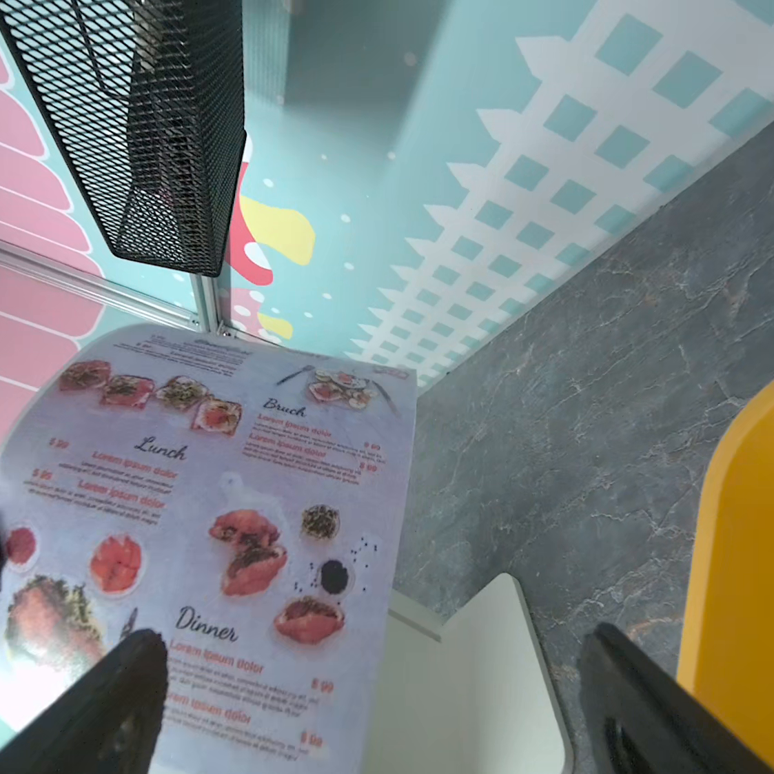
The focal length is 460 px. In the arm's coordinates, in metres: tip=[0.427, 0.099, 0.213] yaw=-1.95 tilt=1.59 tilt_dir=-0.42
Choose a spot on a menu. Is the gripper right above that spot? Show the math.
Menu: pixel (209, 546)
Where the gripper would land: right of the image
Gap right in the image ≈ -0.025 m
Gap up in the image ≈ 0.042 m
Image right, in the arm's axes = (cos(yaw), sin(yaw)) = (cos(-1.95), sin(-1.95)) = (-0.370, -0.929)
Image up, in the arm's axes = (-sin(yaw), cos(yaw)) = (0.929, -0.370)
Move = gap right × image right + gap up × image up = -0.025 × (-0.370, -0.929) + 0.042 × (0.929, -0.370) = (0.048, 0.008) m
Target = tip + move = (0.427, 0.099) + (0.048, 0.008) = (0.475, 0.107) m
Distance to move = √(0.048² + 0.008²) = 0.049 m
Lined up (within 0.02 m)? 0.049 ≥ 0.02, so no
